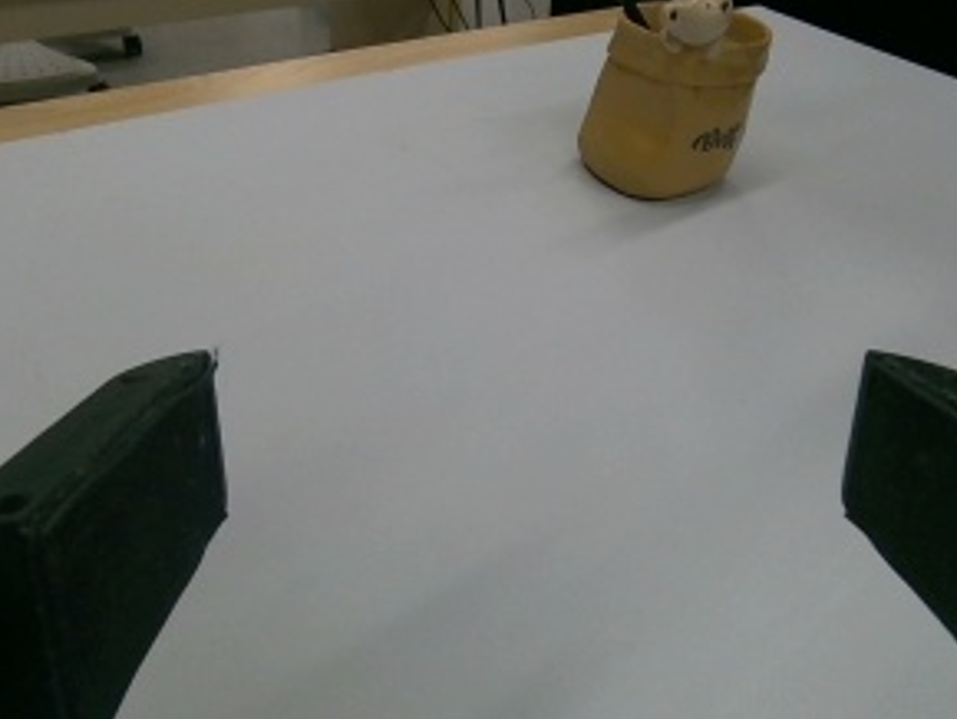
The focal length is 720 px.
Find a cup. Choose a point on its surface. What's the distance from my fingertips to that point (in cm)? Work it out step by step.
Where the fingertips would meet: pixel (520, 389), depth ~ 11.4 cm
Cup: pixel (671, 110), depth ~ 33.4 cm
Forward = object depth - fingertip depth = 33.4 - 11.4 = 22.0 cm
Right of the fingertips ~ 8.9 cm
Down from the fingertips ~ -11.6 cm
Total distance = sqrt(forward**2 + right**2 + down**2) = sqrt(22.0**2 + 8.9**2 + (-11.6)**2) = 26.4 cm
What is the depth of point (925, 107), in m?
0.496
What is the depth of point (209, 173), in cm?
35.4
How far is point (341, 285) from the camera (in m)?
0.293
